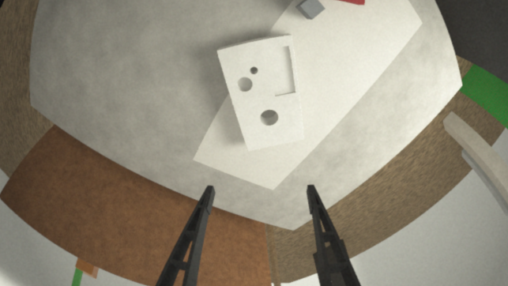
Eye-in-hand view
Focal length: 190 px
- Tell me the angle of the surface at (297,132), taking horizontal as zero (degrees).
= 0
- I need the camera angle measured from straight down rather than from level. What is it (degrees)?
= 37
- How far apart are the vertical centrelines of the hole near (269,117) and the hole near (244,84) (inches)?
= 3
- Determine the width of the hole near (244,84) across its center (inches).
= 1
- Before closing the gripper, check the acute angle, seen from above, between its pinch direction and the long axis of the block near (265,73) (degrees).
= 81
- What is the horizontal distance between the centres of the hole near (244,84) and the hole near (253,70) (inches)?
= 1
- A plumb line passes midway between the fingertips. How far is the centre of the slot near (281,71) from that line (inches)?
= 2
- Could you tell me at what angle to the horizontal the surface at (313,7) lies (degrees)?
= 0
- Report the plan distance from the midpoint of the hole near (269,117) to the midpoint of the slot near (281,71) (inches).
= 3
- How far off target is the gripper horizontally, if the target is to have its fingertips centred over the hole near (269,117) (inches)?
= 2
